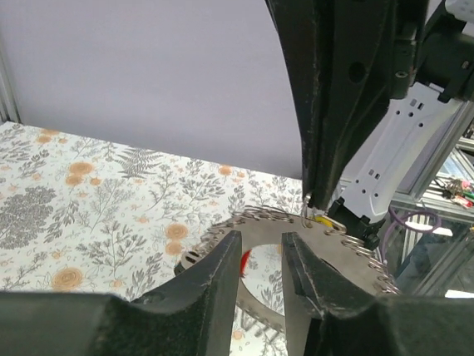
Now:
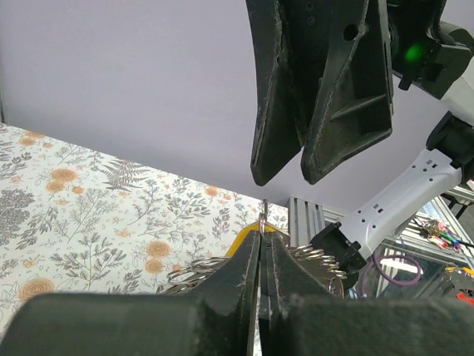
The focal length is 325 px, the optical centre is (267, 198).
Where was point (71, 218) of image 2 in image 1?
[91, 209]
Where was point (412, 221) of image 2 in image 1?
[433, 183]
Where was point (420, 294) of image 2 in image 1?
[446, 256]
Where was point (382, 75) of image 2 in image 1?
moved
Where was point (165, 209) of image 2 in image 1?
[180, 192]
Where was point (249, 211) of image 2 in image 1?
[264, 187]
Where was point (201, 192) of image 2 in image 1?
[215, 172]
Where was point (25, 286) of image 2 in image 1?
[56, 276]
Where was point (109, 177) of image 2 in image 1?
[124, 166]
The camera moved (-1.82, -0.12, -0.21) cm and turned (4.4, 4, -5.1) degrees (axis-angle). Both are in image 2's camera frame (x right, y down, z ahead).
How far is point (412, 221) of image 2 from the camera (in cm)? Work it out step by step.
In image 1: (433, 183)
Lens distortion: small
Corrected for the turn = (433, 183) rotated by (-4.4, -4, 5.1) degrees = (405, 221)
Parallax in x = 405 - 412 = -7 px, too small to triangulate
Depth ≈ 96.1 cm
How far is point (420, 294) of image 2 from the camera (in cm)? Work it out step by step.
In image 1: (446, 256)
Lens distortion: small
Corrected for the turn = (446, 256) rotated by (-4.4, -4, 5.1) degrees = (414, 294)
Parallax in x = 414 - 420 = -6 px, too small to triangulate
Depth ≈ 69.9 cm
